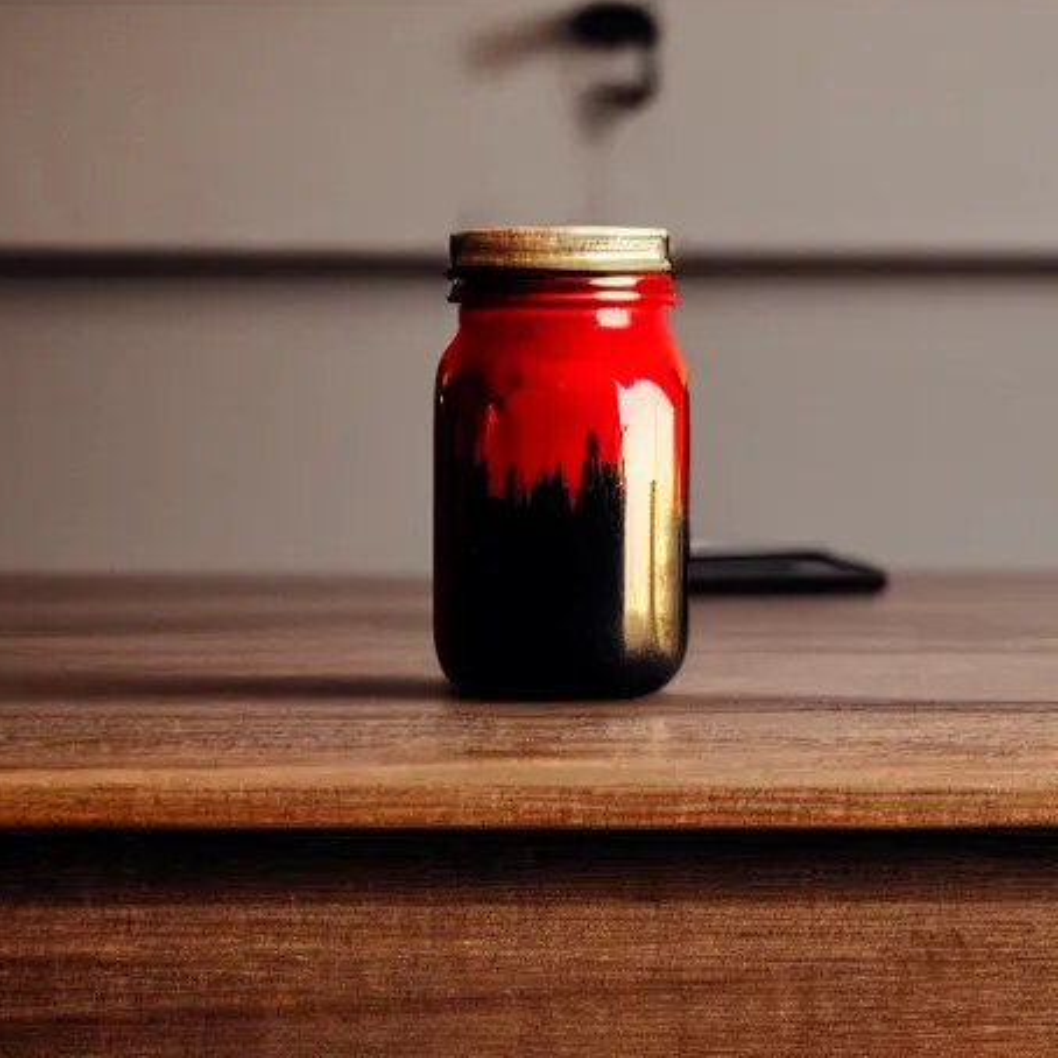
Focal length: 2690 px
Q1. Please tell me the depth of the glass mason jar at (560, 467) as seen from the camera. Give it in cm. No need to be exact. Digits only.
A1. 79

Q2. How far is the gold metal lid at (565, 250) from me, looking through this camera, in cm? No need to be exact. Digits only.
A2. 78

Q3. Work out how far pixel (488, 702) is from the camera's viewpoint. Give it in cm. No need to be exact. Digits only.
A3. 80

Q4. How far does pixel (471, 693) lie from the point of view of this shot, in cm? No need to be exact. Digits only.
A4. 81

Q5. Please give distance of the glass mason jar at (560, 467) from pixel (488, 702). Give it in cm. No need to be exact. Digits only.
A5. 7

